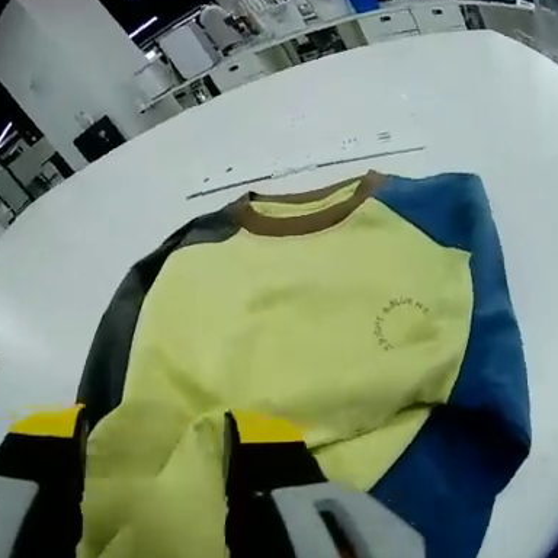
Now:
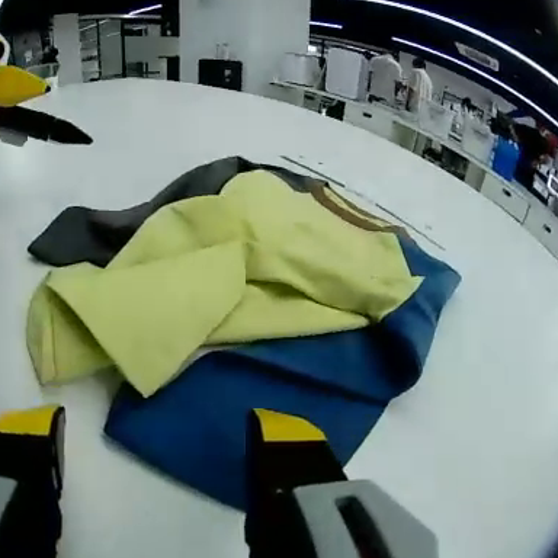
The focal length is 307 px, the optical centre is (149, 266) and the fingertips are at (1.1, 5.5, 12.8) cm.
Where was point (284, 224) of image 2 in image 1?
[239, 320]
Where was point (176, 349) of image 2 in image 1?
out of view
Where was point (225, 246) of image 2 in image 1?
[181, 449]
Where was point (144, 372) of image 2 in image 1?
out of view
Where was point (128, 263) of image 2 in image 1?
out of view
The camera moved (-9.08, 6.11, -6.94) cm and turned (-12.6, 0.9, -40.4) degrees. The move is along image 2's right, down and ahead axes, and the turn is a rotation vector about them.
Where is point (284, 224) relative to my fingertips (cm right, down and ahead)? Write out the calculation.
Match in image 1: (239, 320)
Lens distortion: too large to triangulate
Depth by eye ≈ 25.2 cm
Right of the camera ≈ 11.9 cm
Down from the camera ≈ -3.8 cm
From the fingertips = (right, down, depth) - fingertips = (11.9, -3.8, 25.2) - (1.1, 5.5, 12.8) = (10.8, -9.3, 12.4) cm
Between the fingers? no
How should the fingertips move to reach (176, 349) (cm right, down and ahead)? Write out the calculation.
Match in image 1: out of view, so can't triangulate
Depth by eye ≈ 15.0 cm
Right of the camera = (x - centre x) * depth / focal length = (176 - 149) * 15.0 / 307 = 1.3 cm
Down from the camera = (y - centre y) * depth / focal length = (349 - 266) * 15.0 / 307 = 4.1 cm
From the fingertips = (right, down, depth) - fingertips = (1.3, 4.1, 15.0) - (1.1, 5.5, 12.8) = (0.2, -1.4, 2.2) cm
Between the fingers? no
